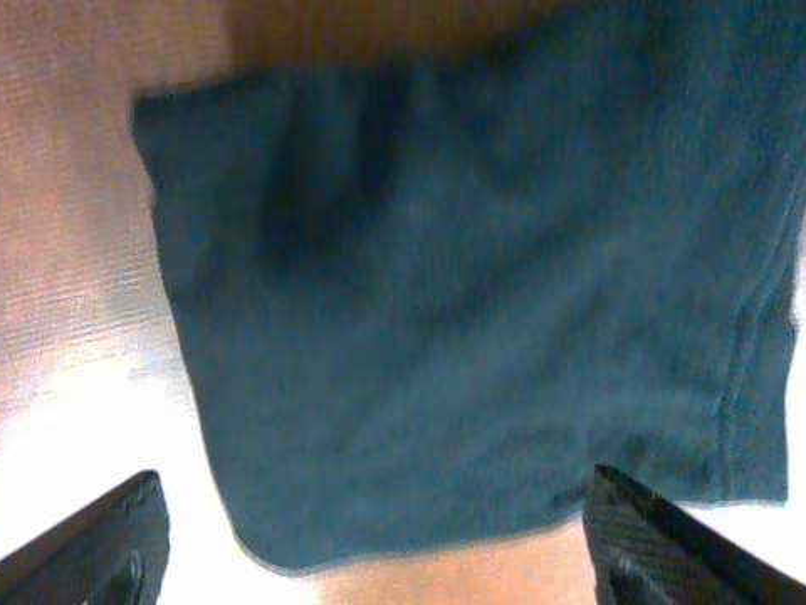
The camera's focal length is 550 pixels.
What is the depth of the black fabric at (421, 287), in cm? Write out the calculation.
Real size ≈ 21.0 cm
Edges: (177, 323), (797, 234)
Apparent size = √((797 − 177)² + (323 − 234)²) = 626 px
Distance = focal length × real size / apparent size = 550 × 21.0 / 626 = 18.5 cm
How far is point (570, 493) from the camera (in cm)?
22.6
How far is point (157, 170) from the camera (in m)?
0.16
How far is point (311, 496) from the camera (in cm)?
21.0
